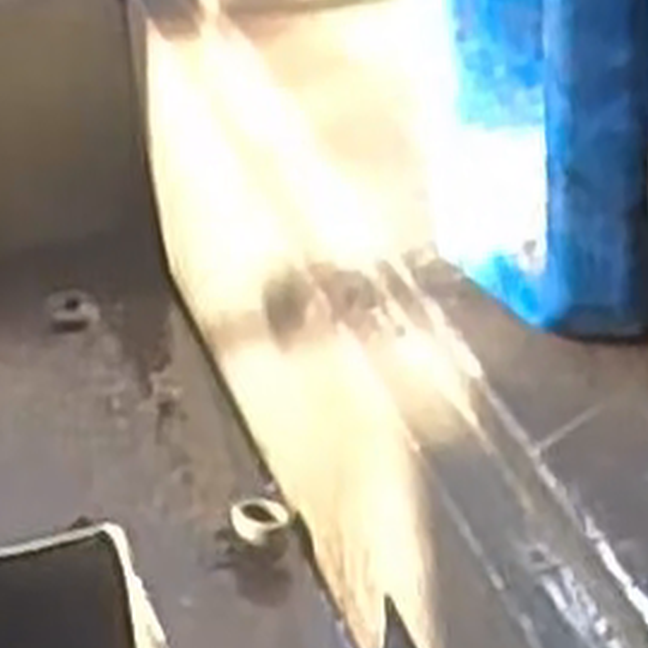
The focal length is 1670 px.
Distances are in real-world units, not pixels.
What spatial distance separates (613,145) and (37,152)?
0.619m

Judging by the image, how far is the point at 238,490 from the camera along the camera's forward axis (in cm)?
90.8

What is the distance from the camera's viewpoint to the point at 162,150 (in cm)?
103.1

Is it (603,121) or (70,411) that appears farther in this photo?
(70,411)

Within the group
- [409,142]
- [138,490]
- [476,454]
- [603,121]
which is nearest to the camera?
[603,121]

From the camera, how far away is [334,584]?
0.841 metres

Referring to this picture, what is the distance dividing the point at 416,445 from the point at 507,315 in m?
0.066

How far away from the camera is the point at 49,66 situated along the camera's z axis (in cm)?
106.8

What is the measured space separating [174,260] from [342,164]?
9.01 inches

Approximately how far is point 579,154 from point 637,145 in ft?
0.068

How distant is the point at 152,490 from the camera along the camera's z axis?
3.037 feet

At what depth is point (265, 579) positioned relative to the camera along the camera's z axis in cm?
87.5

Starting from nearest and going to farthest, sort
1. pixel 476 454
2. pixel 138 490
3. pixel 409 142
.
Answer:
pixel 476 454 < pixel 409 142 < pixel 138 490

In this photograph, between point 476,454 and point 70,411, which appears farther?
point 70,411

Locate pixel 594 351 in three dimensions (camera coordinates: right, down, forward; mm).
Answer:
(107, 10, 678)

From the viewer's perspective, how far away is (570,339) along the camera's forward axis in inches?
26.67

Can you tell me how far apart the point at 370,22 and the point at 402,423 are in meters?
0.296

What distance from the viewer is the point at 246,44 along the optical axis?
3.098 feet

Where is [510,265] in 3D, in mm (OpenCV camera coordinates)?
(74, -24, 680)

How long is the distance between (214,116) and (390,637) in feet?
1.088

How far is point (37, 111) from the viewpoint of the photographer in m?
1.111

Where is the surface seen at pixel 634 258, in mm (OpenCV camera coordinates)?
(119, -26, 654)

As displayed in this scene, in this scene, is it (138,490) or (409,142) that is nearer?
(409,142)
